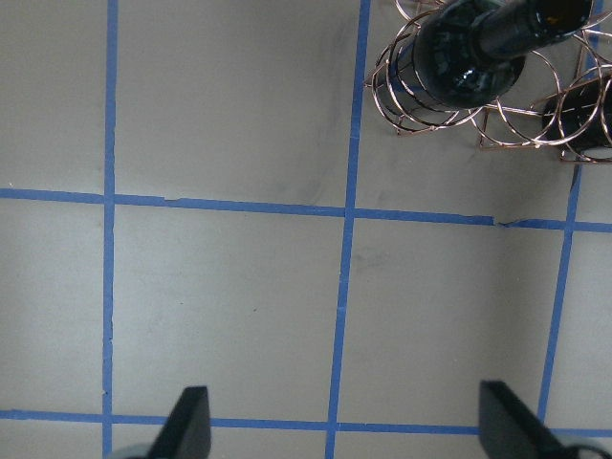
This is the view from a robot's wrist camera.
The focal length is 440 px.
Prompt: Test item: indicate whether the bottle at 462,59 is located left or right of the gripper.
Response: For the bottle at 462,59, it's right.

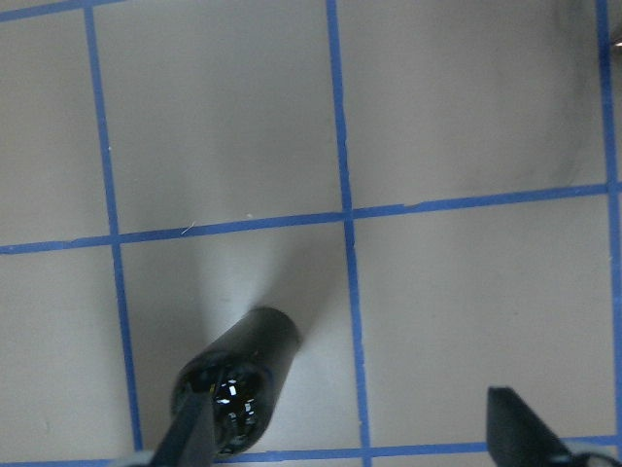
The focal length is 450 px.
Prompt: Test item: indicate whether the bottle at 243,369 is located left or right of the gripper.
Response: For the bottle at 243,369, it's left.

